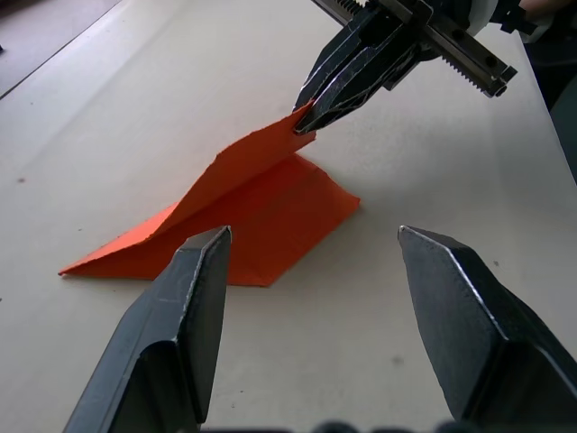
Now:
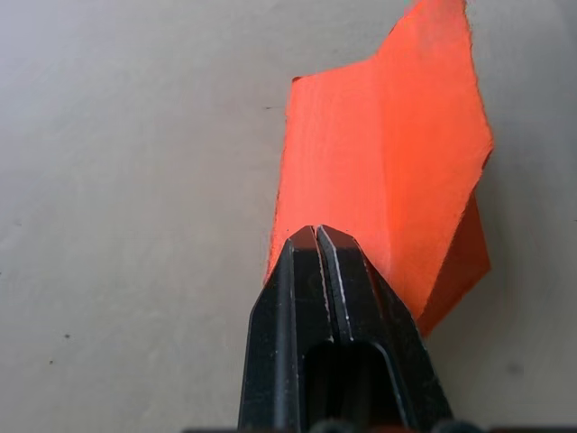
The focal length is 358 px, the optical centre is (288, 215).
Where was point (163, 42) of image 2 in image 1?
[202, 132]
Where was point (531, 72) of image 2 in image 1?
[457, 165]
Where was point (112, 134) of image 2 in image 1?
[164, 192]
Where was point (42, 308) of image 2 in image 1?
[116, 295]
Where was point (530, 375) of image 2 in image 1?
[408, 362]
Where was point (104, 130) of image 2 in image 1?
[159, 189]
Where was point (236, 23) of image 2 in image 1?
[252, 121]
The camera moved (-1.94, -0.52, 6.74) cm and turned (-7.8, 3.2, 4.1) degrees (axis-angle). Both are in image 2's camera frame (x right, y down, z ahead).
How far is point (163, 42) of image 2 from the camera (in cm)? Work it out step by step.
Match in image 1: (202, 132)
Lens distortion: small
Without the rotation = (202, 132) rotated by (7.8, -3.2, -4.1) degrees = (169, 84)
Parallax in y = 84 - 42 = 42 px
Pixels from centre = 84 - 215 = -131 px
Depth = (focal length * move down - pixels from centre * move ahead) / parallax = (358 * (-0.52) - (-131) * 6.74) / 42 = (-186.16 - (-882.94)) / 42 = 696.78 / 42 = 16.6 cm
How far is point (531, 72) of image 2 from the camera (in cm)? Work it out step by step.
Match in image 1: (457, 165)
Lens distortion: small
Without the rotation = (457, 165) rotated by (7.8, -3.2, -4.1) degrees = (432, 104)
Parallax in x = 432 - 531 = -99 px
Pixels from centre = 432 - 288 = 144 px
Depth = (focal length * move right - pixels from centre * move ahead) / parallax = (358 * (-1.94) - 144 * 6.74) / (-99) = (-694.52 - 970.56) / (-99) = -1665.08 / (-99) = 16.8 cm
